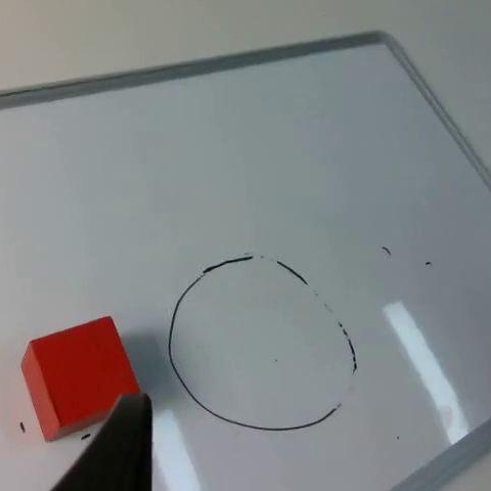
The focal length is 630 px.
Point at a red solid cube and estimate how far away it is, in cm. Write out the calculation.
Location: (78, 373)
Edges: (29, 394), (129, 359)
Size in pixels = sqrt((129 - 29)**2 + (394 - 359)**2) = 106 px
Physical size ~ 6.3 cm
Distance from the camera = focal length * physical size / size in pixels = 630 * 6.3 / 106 = 37.4 cm
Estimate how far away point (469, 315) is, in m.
0.531
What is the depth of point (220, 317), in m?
0.444
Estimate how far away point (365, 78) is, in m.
0.631
